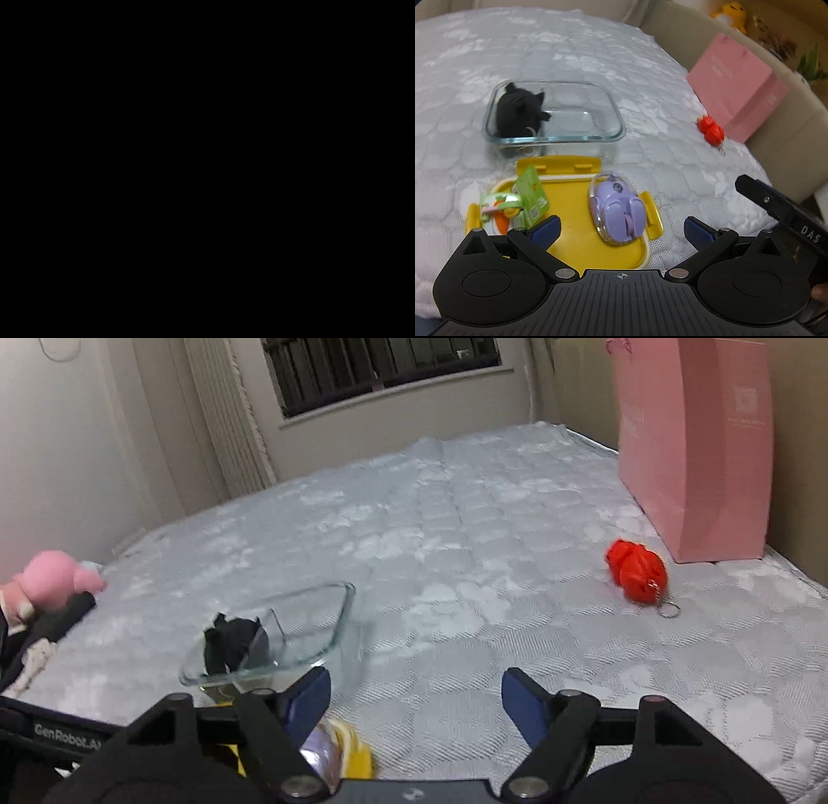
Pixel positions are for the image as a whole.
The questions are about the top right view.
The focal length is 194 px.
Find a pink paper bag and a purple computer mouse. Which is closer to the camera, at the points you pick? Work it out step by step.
Pink paper bag: at (737, 85), depth ≈ 44.7 cm
Purple computer mouse: at (619, 206), depth ≈ 20.8 cm
Depths: 20.8 < 44.7
Answer: purple computer mouse
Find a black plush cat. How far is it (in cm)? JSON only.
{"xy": [519, 113], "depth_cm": 20.6}
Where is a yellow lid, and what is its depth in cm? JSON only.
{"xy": [569, 202], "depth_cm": 22.8}
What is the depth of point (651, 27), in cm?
109.0
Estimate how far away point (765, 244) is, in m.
0.069
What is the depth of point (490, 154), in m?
0.221
